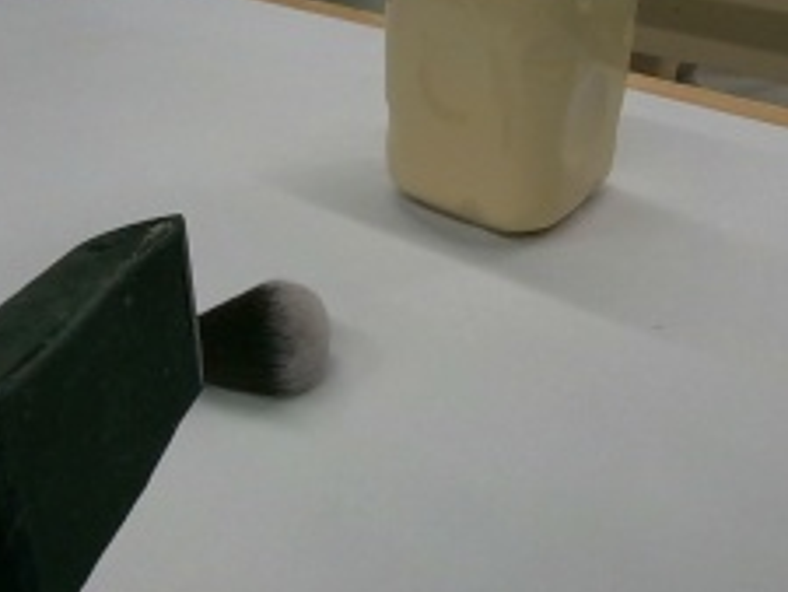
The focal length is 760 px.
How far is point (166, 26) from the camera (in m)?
0.552
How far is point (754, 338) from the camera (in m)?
0.259
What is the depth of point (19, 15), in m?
0.563
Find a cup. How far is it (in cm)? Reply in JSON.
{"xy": [509, 68], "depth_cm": 27.0}
